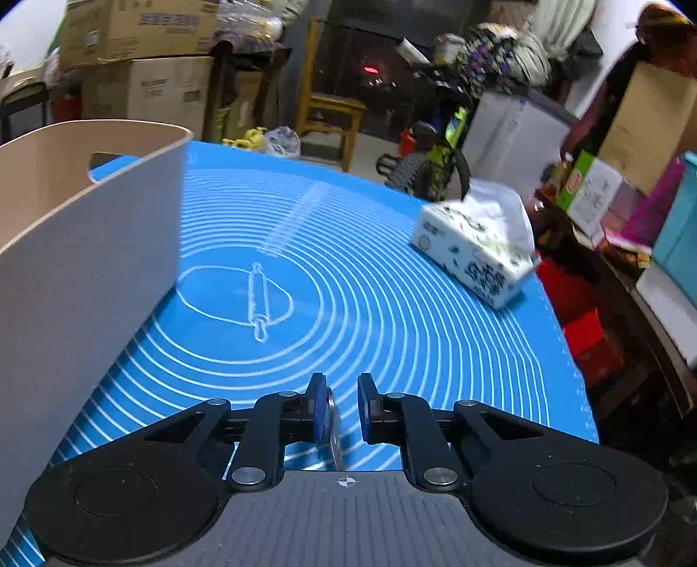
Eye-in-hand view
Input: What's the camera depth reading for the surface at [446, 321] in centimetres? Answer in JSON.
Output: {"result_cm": 28.0}
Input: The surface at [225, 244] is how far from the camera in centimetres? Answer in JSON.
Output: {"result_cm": 28.6}
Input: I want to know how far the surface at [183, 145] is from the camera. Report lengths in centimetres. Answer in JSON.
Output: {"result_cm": 15.4}
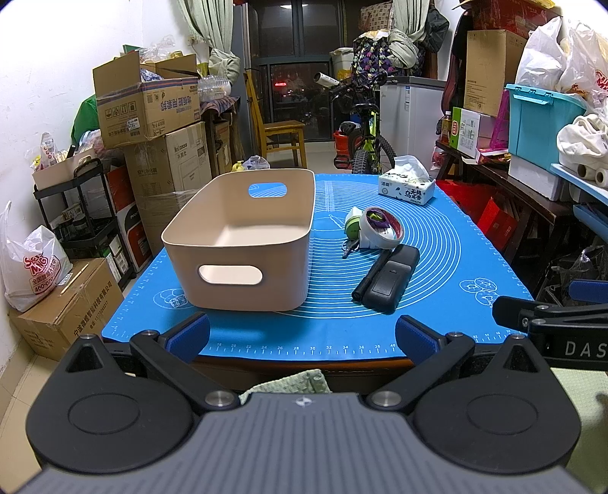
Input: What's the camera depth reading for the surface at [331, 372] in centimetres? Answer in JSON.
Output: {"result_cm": 30.9}
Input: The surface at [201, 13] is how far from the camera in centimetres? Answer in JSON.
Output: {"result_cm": 144.3}
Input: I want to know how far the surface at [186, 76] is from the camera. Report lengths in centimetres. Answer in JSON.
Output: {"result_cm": 112.3}
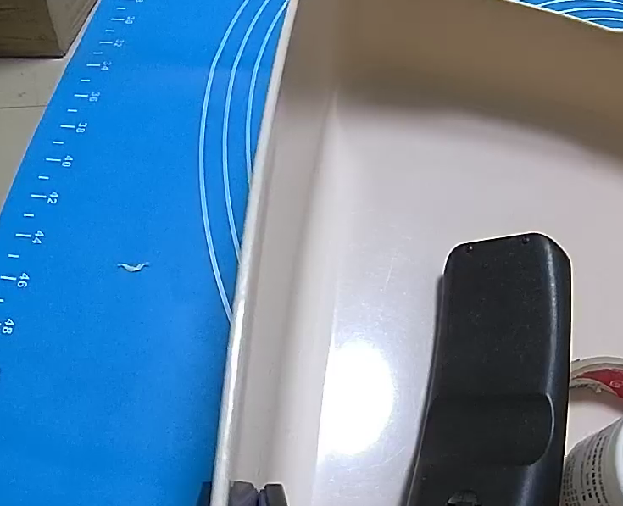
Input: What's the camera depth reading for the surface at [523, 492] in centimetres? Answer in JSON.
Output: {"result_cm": 16.3}
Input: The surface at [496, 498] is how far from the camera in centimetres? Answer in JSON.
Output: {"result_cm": 16.5}
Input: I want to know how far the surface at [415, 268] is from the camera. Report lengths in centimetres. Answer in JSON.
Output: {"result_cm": 24.0}
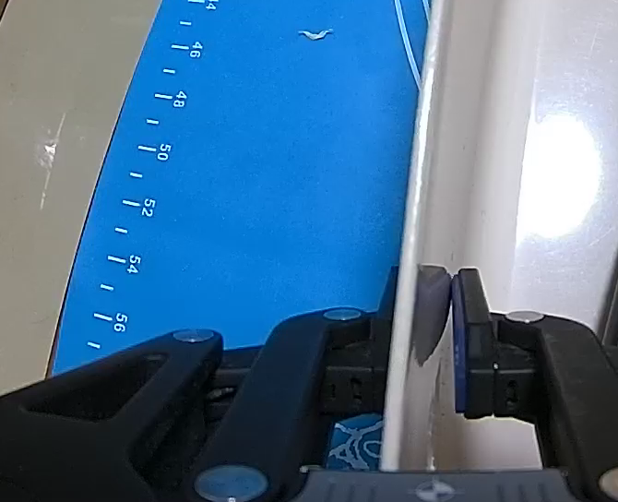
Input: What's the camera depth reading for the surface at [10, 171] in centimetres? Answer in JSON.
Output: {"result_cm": 76.6}
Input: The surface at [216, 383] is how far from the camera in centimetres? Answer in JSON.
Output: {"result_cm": 9.7}
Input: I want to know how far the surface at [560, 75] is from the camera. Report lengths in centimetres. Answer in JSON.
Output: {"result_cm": 20.9}
